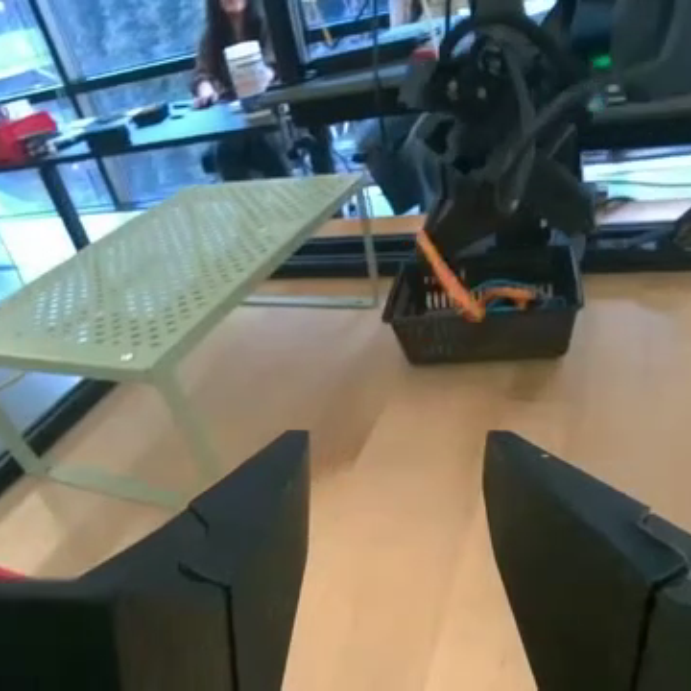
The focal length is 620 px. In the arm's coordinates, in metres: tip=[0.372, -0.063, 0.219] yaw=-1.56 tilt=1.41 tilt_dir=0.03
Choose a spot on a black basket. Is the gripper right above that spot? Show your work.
Black basket: at (526, 334)
Spot straight below the gripper: below the image
Error right in the image ≈ 0.109 m
Error up in the image ≈ 0.345 m
Image right, in the arm's axes = (cos(yaw), sin(yaw)) = (cos(-1.56), sin(-1.56)) = (0.011, -1.000)
Image up, in the arm's axes = (-sin(yaw), cos(yaw)) = (1.000, 0.011)
Move = error right × image right + error up × image up = 0.109 × (0.011, -1.000) + 0.345 × (1.000, 0.011) = (0.346, -0.105) m
Target = tip + move = (0.372, -0.063) + (0.346, -0.105) = (0.718, -0.168) m
Length of the move = √(0.346² + (-0.105)²) = 0.362 m
Lined up (within 0.02 m)? 0.362 ≥ 0.02, so no
